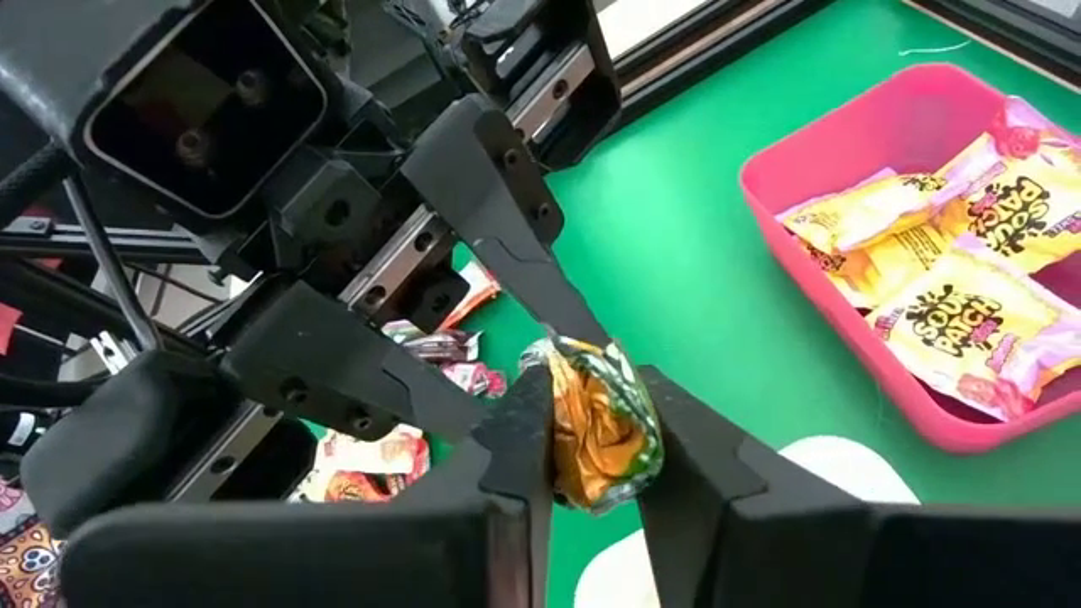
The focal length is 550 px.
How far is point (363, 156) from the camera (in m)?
0.141
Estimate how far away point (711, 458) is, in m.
0.067
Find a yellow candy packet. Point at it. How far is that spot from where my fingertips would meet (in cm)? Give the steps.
Where the fingertips would meet: at (591, 394), depth ≈ 10.9 cm
Yellow candy packet: at (982, 331), depth ≈ 26.8 cm
Forward = object depth − fingertip depth = 26.8 − 10.9 = 15.9 cm
Right of the fingertips ≈ 20.9 cm
Down from the fingertips ≈ -0.3 cm
Straight-line distance = √(forward² + right² + down²) = √(15.9² + 20.9² + (-0.3)²) = 26.3 cm
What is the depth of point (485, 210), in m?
0.134
